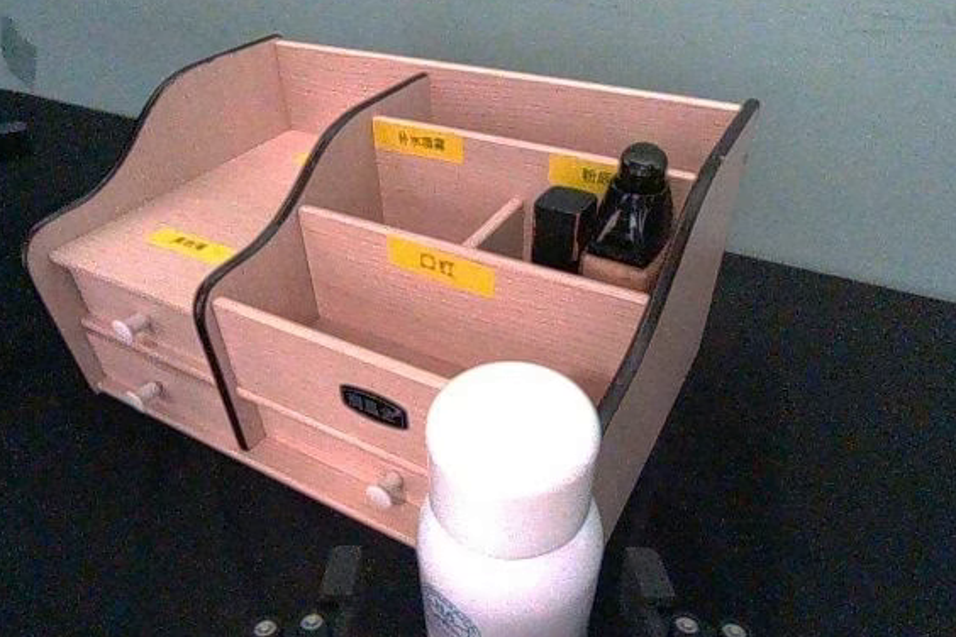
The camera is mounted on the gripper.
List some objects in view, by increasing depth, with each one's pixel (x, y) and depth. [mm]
- black capped bottle: [633, 224], 239 mm
- wooden desk organizer: [290, 251], 299 mm

